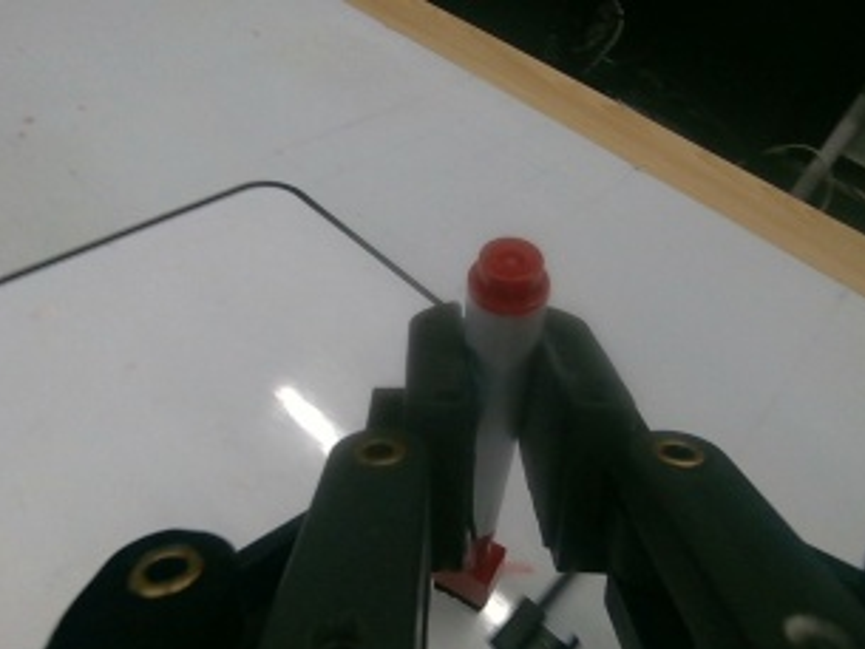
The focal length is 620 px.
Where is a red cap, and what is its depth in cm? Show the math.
Pixel: (506, 276)
Endpoints: (469, 276), (545, 276)
Size in pixels = 545 - 469 = 76 px
Real size ≈ 1.1 cm
Distance = focal length · real size / size in pixels = 620 · 1.1 / 76 = 9.0 cm
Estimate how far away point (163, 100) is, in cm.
31.3
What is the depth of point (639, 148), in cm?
39.2
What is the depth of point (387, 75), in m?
0.367
